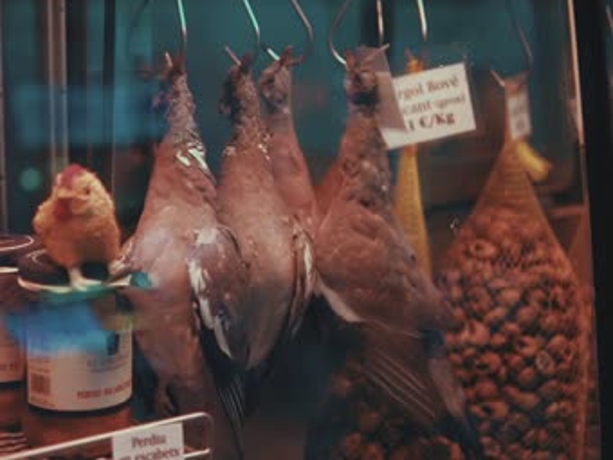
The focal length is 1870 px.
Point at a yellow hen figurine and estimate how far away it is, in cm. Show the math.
Location: (78, 224)
Endpoints: (73, 165), (83, 287)
Apparent size = √((83 - 73)² + (287 - 165)²) = 122 px
Physical size ≈ 8.9 cm
Depth = focal length · physical size / apparent size = 1870 · 8.9 / 122 = 136.4 cm
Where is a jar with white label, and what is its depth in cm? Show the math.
Location: (74, 359)
Endpoints: (42, 251), (89, 453)
Apparent size = √((89 - 42)² + (453 - 251)²) = 207 px
Physical size ≈ 15.3 cm
Depth = focal length · physical size / apparent size = 1870 · 15.3 / 207 = 138.2 cm
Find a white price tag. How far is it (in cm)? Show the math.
Location: (431, 107)
Endpoints: (384, 139), (467, 80)
Apparent size = √((467 - 384)² + (139 - 80)²) = 102 px
Physical size ≈ 8.7 cm
Depth = focal length · physical size / apparent size = 1870 · 8.7 / 102 = 159.5 cm
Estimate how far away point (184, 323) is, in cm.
149.2
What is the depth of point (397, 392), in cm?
159.1
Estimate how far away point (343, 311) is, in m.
1.573
